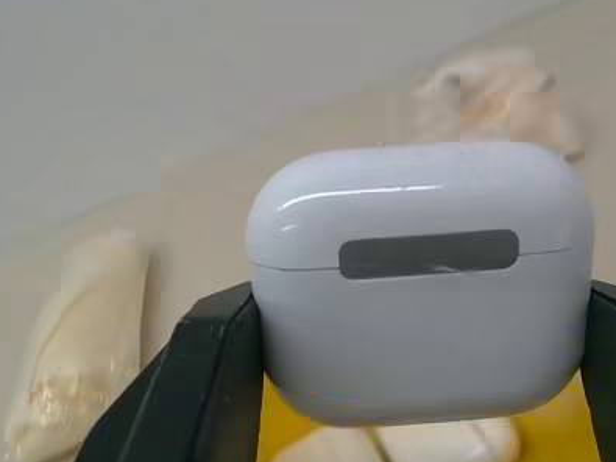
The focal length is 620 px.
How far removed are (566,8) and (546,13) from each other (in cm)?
1.9

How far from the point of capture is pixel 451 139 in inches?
13.70

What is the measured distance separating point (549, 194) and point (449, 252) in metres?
0.015

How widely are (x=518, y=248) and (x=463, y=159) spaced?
0.047 feet

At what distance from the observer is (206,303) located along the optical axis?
91 mm

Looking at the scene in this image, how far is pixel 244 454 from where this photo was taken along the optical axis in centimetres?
7.9

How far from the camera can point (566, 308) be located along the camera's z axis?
83 mm

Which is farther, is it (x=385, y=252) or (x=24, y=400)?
(x=24, y=400)

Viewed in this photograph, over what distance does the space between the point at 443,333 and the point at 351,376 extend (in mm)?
15

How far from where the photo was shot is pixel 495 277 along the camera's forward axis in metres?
0.082

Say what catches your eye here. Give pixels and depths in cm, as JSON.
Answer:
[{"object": "white case", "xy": [420, 277], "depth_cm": 8.3}]

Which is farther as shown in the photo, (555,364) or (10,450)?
(10,450)

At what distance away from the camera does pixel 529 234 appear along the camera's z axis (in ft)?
0.263

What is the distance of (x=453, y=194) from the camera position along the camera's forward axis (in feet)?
0.266

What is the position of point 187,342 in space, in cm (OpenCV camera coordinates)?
(-1.5, 1.4, 7.8)

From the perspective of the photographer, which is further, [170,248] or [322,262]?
[170,248]

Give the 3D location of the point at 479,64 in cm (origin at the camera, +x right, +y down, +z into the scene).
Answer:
(9.9, -9.6, 35.4)

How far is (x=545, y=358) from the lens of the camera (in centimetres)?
8.5
